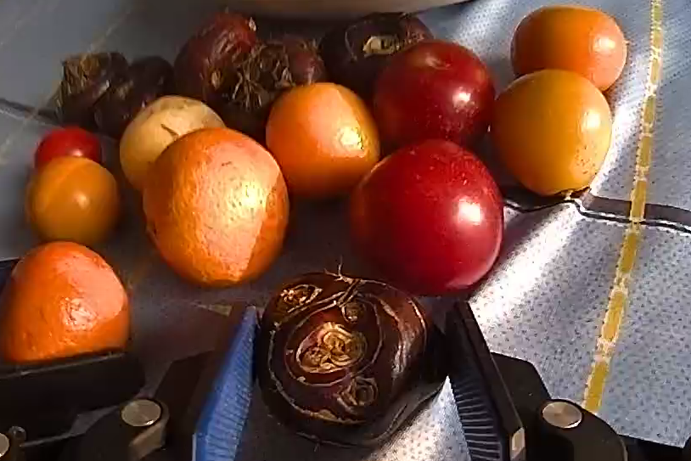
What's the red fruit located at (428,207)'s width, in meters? Width-wise, the red fruit located at (428,207) comes in at 0.039 meters.
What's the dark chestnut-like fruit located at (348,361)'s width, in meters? Width-wise, the dark chestnut-like fruit located at (348,361) comes in at 0.042 meters.
